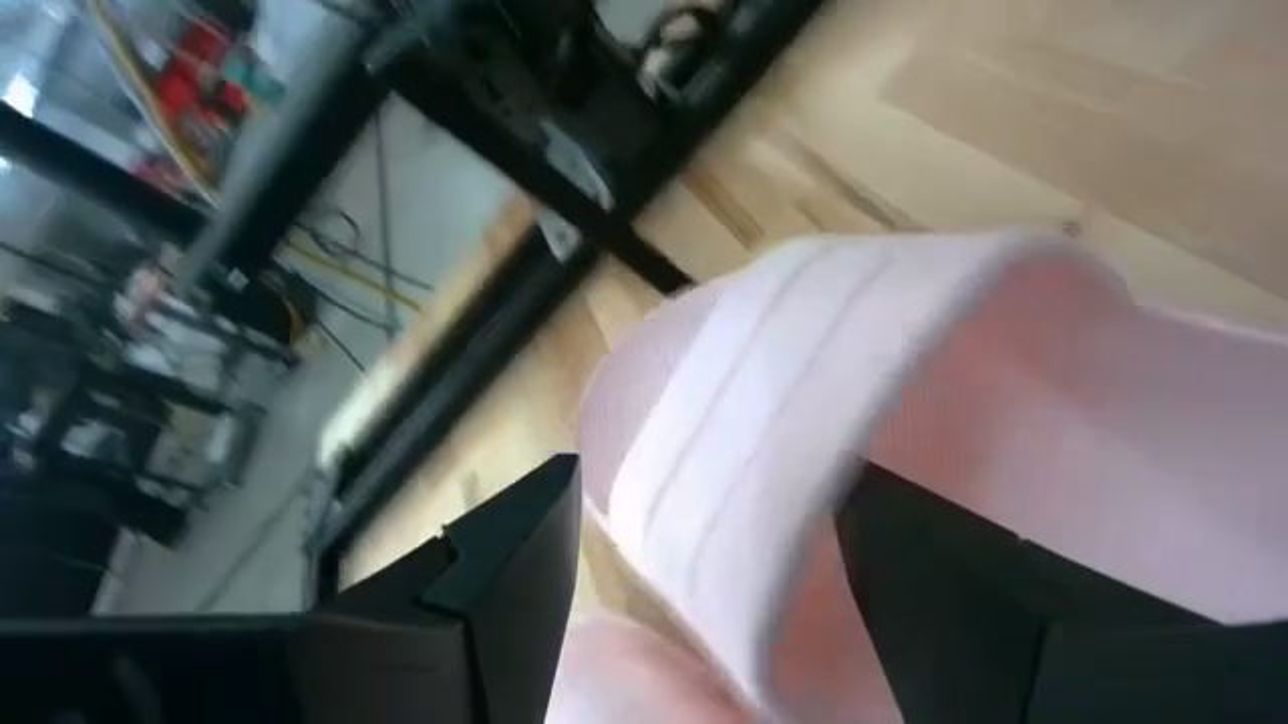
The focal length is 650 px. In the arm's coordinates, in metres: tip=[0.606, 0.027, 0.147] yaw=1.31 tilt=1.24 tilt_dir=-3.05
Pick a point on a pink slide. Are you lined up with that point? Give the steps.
Pink slide: at (1130, 425)
Going straight down, the gripper lands at: (752, 506)
Offset right in the image ≈ 0.053 m
Offset up in the image ≈ 0.036 m
Image right, in the arm's axes = (cos(yaw), sin(yaw)) = (cos(1.31), sin(1.31)) = (0.258, 0.966)
Image up, in the arm's axes = (-sin(yaw), cos(yaw)) = (-0.966, 0.258)
Move = offset right · image right + offset up · image up = 0.053 · (0.258, 0.966) + 0.036 · (-0.966, 0.258) = (-0.021, 0.060) m
Target = tip + move = (0.606, 0.027) + (-0.021, 0.060) = (0.585, 0.087) m
Distance to move = √((-0.021)² + 0.060²) = 0.064 m
Lined up (within 0.02 m)? 0.064 ≥ 0.02, so no
